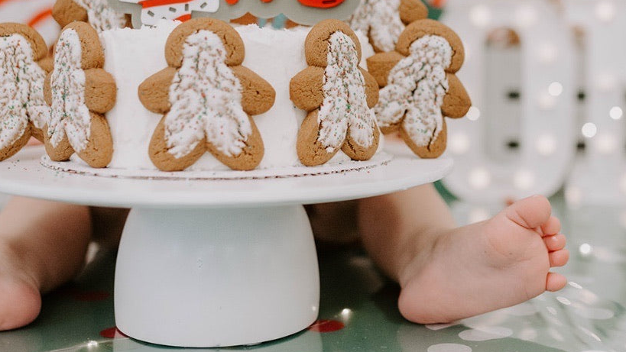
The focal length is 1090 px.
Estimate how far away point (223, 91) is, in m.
0.62
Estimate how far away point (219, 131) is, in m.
0.62
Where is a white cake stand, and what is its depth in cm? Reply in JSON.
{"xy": [213, 243], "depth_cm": 64.7}
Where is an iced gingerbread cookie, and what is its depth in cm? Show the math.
Pixel: (206, 98)
Opposite edges: (202, 17), (211, 153)
Size in the image = sqrt((211 - 202)^2 + (153 - 17)^2) = 136 px
Real size: about 7.8 cm
Depth = focal length * real size / size in the image = 1090 * 7.8 / 136 = 62.5 cm
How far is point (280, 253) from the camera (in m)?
0.66
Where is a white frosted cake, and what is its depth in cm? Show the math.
Pixel: (257, 57)
Opposite edges: (118, 92), (379, 151)
Size in the image = sqrt((379 - 118)^2 + (151 - 92)^2) = 268 px
Real size: about 15.9 cm
Depth = focal length * real size / size in the image = 1090 * 15.9 / 268 = 64.7 cm
